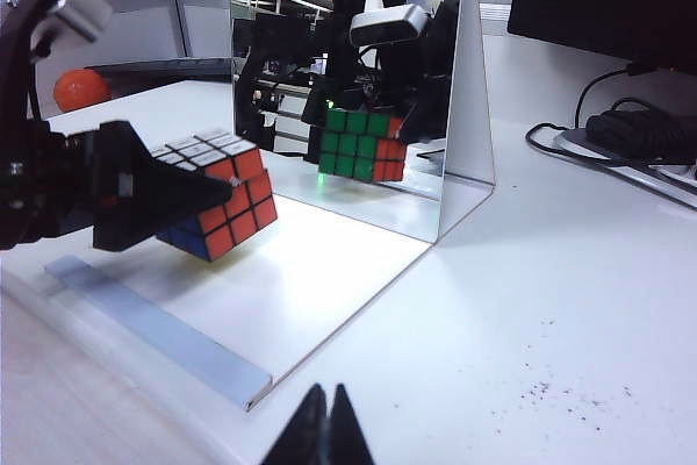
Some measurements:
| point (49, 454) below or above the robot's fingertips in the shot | below |
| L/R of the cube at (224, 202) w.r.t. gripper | left |
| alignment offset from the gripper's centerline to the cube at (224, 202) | left: 0.080 meters, down: 0.081 meters |
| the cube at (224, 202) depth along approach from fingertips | 0.181 meters |
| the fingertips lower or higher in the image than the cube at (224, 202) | lower |
